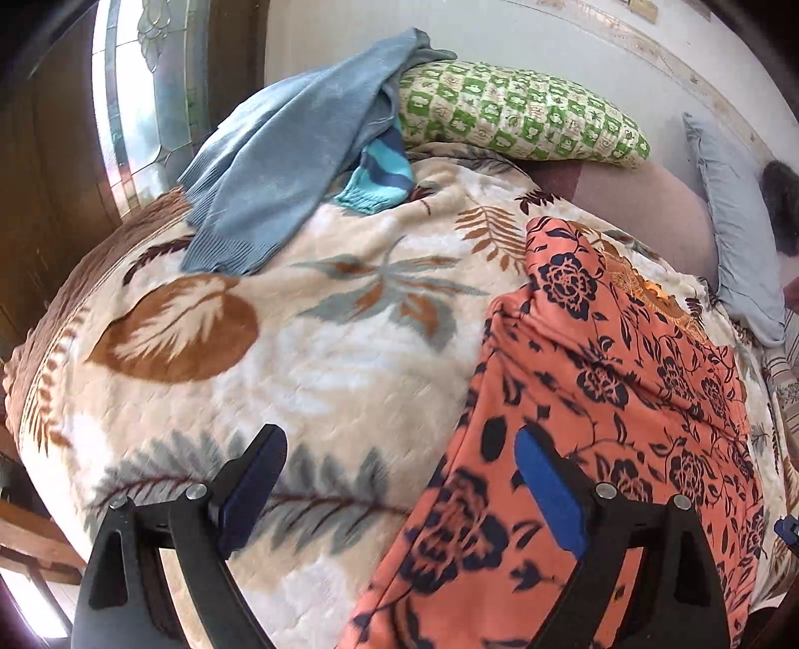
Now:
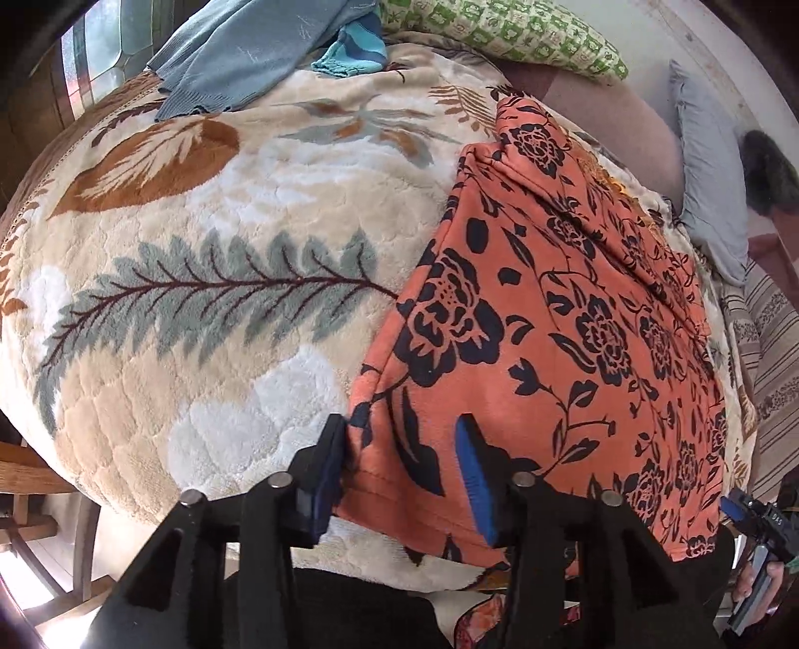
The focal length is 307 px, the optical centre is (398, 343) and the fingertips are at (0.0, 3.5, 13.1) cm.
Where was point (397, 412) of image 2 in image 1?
[400, 616]
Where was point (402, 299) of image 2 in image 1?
[409, 525]
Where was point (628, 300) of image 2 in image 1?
[660, 445]
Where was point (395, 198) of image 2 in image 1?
[410, 406]
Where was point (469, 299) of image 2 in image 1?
[477, 515]
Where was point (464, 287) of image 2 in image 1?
[472, 506]
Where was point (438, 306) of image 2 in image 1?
[444, 529]
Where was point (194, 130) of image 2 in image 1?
[213, 303]
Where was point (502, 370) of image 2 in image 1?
[504, 573]
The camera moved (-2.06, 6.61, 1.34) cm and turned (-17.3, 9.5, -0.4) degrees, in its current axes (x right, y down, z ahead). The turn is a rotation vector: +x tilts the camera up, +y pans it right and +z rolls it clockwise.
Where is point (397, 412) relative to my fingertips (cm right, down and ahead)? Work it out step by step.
Same point in image 1: (400, 616)
Lens distortion: too large to triangulate
Estimated depth ~ 12.2 cm
Right of the camera = (x - centre x) * depth / focal length = (397 - 398) * 12.2 / 307 = 0.0 cm
Down from the camera = (y - centre y) * depth / focal length = (412 - 343) * 12.2 / 307 = 2.7 cm
Offset = (right, down, depth) - fingertips = (0.0, 2.7, 12.2) - (0.0, 3.5, 13.1) = (0.0, -0.8, -0.9) cm
Between the fingers? yes
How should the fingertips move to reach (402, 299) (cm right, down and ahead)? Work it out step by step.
Same point in image 1: (409, 525)
Lens distortion: too large to triangulate
Estimated depth ~ 13.9 cm
Right of the camera = (x - centre x) * depth / focal length = (402 - 398) * 13.9 / 307 = 0.2 cm
Down from the camera = (y - centre y) * depth / focal length = (299 - 343) * 13.9 / 307 = -2.0 cm
Offset = (right, down, depth) - fingertips = (0.2, -2.0, 13.9) - (0.0, 3.5, 13.1) = (0.2, -5.5, 0.8) cm
Between the fingers? no
